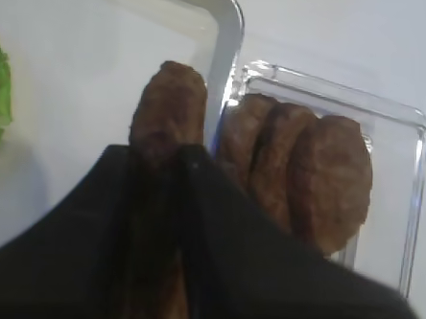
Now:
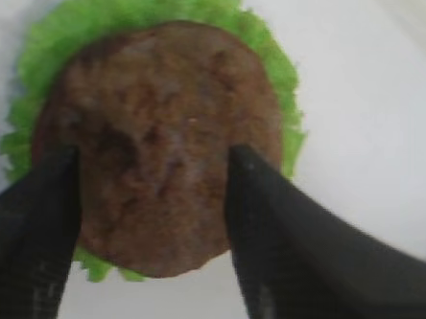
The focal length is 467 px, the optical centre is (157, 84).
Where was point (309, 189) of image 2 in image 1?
[51, 111]
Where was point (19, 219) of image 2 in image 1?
on the gripper
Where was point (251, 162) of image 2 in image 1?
on the gripper
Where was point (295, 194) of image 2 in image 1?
on the gripper
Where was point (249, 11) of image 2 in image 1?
out of view
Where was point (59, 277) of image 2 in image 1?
on the gripper
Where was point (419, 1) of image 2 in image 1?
out of view
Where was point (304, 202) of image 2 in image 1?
on the gripper
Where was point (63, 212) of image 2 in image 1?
on the gripper
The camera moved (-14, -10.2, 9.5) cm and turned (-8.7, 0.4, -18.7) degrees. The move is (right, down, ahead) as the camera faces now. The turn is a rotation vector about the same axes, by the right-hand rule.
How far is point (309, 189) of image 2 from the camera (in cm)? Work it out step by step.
Match in image 1: (51, 111)
Lens distortion: small
Without the rotation = (51, 111) rotated by (8.7, -0.4, 18.7) degrees = (55, 5)
Shift in x = 55 − 309 = -254 px
Pixels from centre = 55 − 157 = -102 px
Depth = (focal length × move right − pixels from centre × move ahead) / shift = (467 × (-14) − (-102) × 9.5) / (-254) = (-6538 − (-969)) / (-254) = -5569 / (-254) = 21.9 cm
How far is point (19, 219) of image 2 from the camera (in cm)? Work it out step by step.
Match in image 1: it moves with the camera, so can't triangulate
Depth by eye ≈ 8.0 cm
